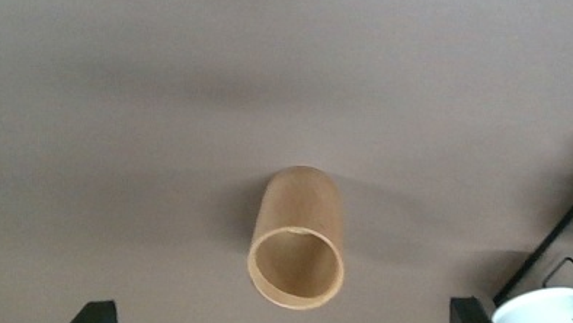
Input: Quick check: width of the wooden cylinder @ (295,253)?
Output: roughly 7.7 centimeters
